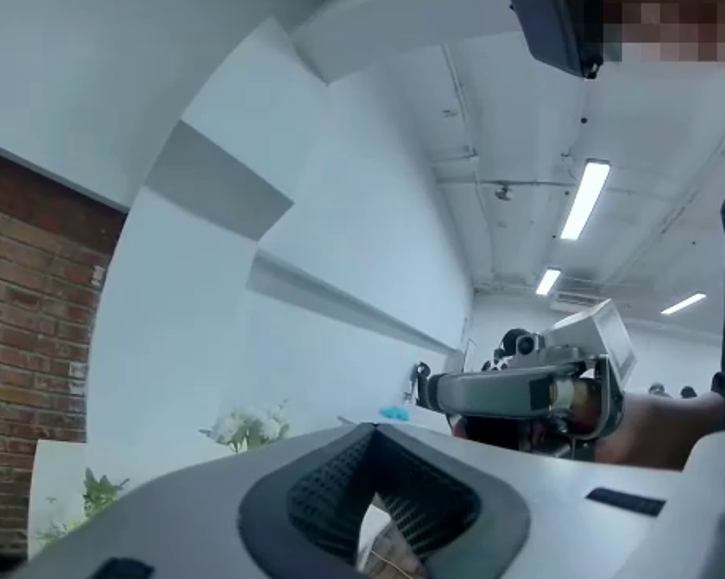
Depth of point (352, 111) from the viewer?
[a] 589.0 cm
[b] 127.3 cm
[c] 273.8 cm
b
Depth of point (239, 288) from the viewer?
[a] 81.3 cm
[b] 42.5 cm
a
Depth of point (584, 333) from the viewer?
[a] 2.0 cm
[b] 3.8 cm
[c] 13.9 cm
[d] 7.2 cm
c
Depth of point (455, 182) from the viewer?
[a] 793.3 cm
[b] 1430.8 cm
[c] 243.9 cm
[d] 439.9 cm
c
Depth of point (516, 310) from the viewer?
[a] 482.2 cm
[b] 302.1 cm
[c] 189.3 cm
a
Depth of point (159, 342) from the viewer?
[a] 59.0 cm
[b] 31.9 cm
a
How much distance lies between point (163, 412) and point (352, 111), point to point?
[a] 491.0 cm
[b] 169.0 cm
[c] 241.1 cm
[d] 344.1 cm
b
